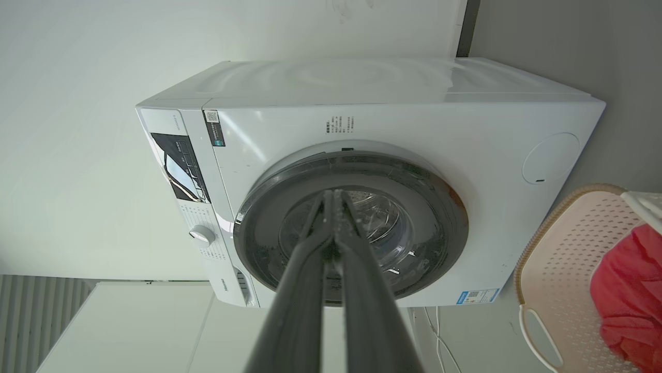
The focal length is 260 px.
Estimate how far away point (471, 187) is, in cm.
52.8
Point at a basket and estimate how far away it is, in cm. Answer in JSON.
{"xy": [603, 210], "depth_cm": 39.0}
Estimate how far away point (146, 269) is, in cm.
158.6
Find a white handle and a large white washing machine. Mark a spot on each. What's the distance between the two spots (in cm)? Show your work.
White handle: pixel (525, 309), depth ≈ 48.2 cm
Large white washing machine: pixel (447, 138), depth ≈ 46.3 cm
Gap across the image ≈ 36.9 cm
Depth gap = 48.2 − 46.3 = 1.9 cm
Straight-line distance = √(gap across the image² + depth gap²) = √(36.9² + 1.9²) = 36.9 cm
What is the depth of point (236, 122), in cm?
43.7
